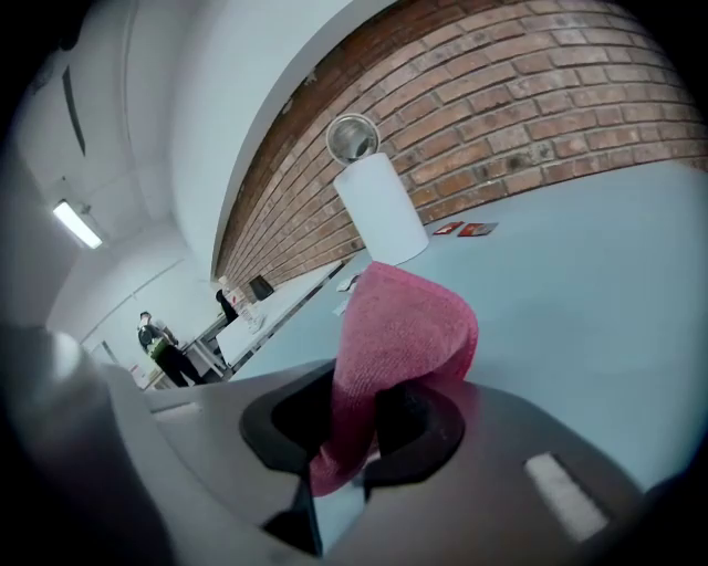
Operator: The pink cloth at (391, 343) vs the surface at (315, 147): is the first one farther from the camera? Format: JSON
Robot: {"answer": false}
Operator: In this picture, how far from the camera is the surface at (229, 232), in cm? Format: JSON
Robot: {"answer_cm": 132.4}
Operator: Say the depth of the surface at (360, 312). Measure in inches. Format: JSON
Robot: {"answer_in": 3.7}
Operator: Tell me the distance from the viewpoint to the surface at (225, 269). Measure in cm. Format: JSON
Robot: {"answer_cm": 205.2}
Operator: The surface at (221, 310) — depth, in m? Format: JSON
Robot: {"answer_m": 2.723}
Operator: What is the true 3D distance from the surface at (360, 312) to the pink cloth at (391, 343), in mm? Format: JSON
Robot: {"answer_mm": 27}
